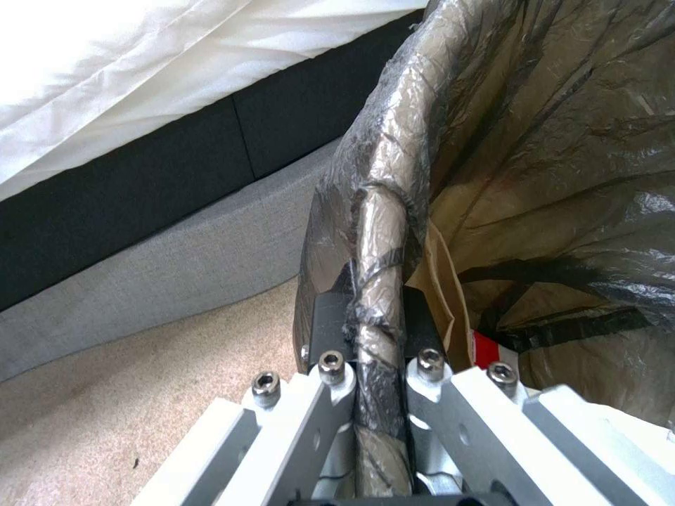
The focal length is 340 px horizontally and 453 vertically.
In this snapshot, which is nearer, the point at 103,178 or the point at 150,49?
the point at 150,49

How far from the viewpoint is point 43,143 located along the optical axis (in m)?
0.428

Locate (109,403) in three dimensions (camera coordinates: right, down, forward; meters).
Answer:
(-0.416, 0.202, 0.630)

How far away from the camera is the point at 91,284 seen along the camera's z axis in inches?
24.43

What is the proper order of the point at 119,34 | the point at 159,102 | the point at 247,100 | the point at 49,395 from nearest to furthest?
the point at 119,34 → the point at 159,102 → the point at 247,100 → the point at 49,395

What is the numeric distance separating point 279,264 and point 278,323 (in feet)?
0.302

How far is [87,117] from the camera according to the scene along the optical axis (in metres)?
0.433

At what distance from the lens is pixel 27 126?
0.412 meters

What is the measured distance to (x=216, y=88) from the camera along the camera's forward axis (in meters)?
0.526

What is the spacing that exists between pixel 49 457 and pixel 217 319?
31.8 centimetres

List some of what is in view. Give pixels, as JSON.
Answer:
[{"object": "brown paper bag", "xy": [443, 296]}]

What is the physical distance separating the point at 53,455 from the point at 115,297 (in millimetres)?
217

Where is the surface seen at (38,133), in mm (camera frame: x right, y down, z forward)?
(-365, -115, 420)

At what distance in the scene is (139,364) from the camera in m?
0.671

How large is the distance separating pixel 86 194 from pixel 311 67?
38.9cm

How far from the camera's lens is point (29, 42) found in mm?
374

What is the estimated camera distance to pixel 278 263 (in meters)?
0.713

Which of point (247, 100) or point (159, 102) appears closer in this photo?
point (159, 102)
